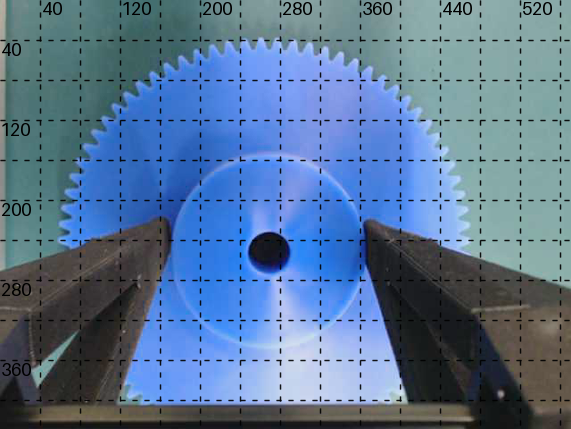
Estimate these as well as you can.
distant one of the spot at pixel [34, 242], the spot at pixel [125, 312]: spot at pixel [34, 242]
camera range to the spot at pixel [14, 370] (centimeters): 9.0
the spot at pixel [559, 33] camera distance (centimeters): 17.6
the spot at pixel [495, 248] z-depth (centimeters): 18.9
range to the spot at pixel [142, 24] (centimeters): 16.7
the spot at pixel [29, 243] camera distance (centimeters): 17.6
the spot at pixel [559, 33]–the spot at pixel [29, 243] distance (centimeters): 17.8
